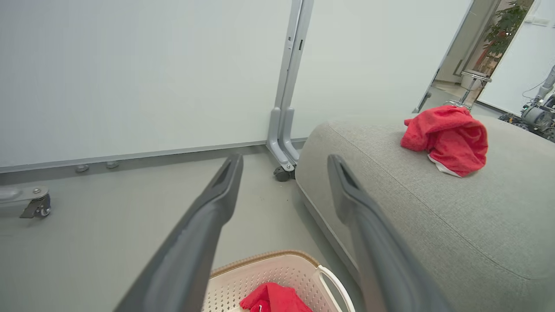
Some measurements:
(1) Determine the additional camera distance of the spot at <292, 42> over the spot at <49, 118>. No need to be exact.
Solution: 205 millimeters farther.
(2) Tell me the distance from the viewpoint to the basket at <277, 271>. No need to be exact.
Solution: Its depth is about 451 millimeters.
(3) Say how far the spot at <87, 219> is from the basket at <277, 271>. No need to be exact.
Solution: About 545 millimeters, straight-line.
(4) Can you tell if the spot at <188, 117> is closer to the camera than the spot at <507, 21>? Return a boolean.
Solution: True
